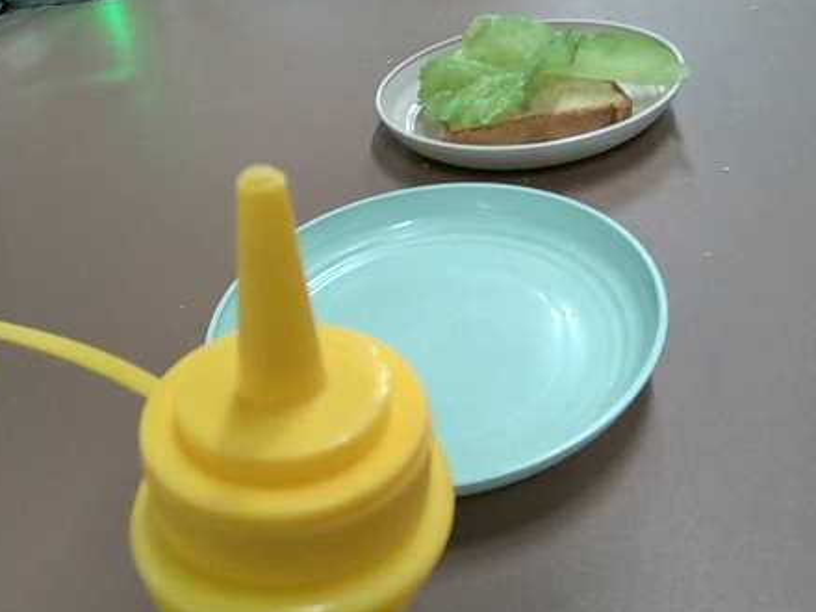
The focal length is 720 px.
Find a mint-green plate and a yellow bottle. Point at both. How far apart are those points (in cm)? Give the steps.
Mint-green plate: at (523, 301), depth ≈ 33.4 cm
Yellow bottle: at (295, 503), depth ≈ 8.2 cm
Gap across the image ≈ 8.6 cm
Depth gap = 33.4 − 8.2 = 25.2 cm
Distance = √(gap across the image² + depth gap²) = √(8.6² + 25.2²) = 26.6 cm
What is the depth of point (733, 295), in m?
0.321
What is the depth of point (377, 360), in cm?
9.5
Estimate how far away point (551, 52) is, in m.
0.464
